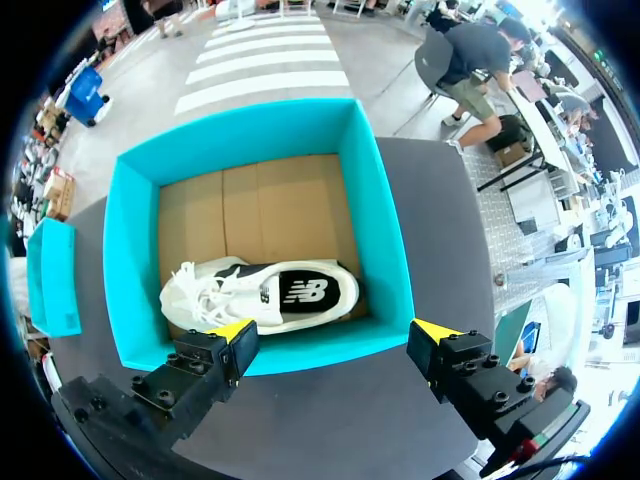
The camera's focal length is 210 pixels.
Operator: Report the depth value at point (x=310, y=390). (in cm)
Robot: roughly 29.6 cm
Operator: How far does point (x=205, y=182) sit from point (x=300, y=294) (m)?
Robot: roughly 0.259 m
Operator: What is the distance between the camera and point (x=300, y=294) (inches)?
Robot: roughly 10.7 in
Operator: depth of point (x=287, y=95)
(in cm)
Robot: roughly 127.3 cm
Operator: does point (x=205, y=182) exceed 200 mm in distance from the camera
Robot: yes
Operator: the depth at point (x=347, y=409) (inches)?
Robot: roughly 11.7 in
